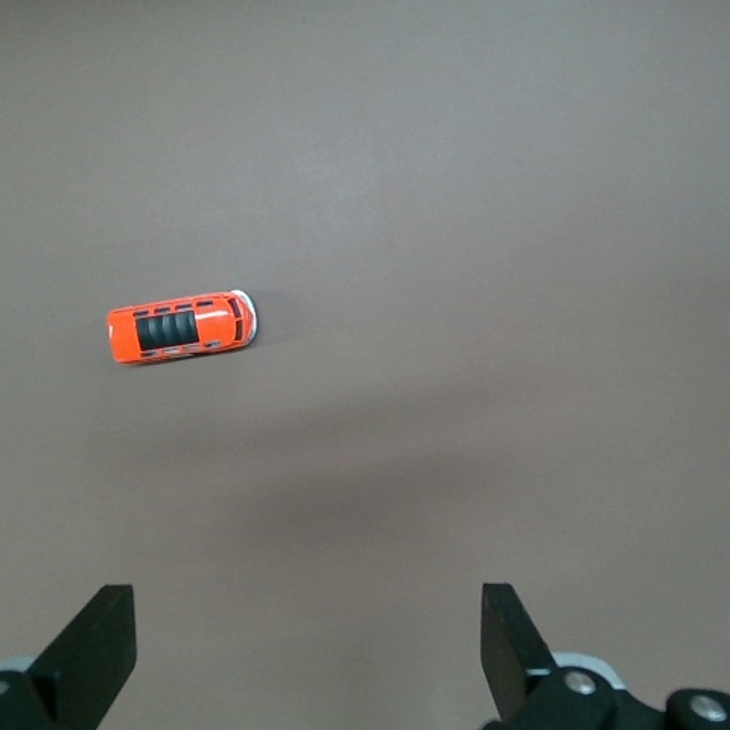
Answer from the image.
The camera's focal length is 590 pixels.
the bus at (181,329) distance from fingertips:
15 inches
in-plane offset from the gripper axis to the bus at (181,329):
left 5 inches; up 3 inches
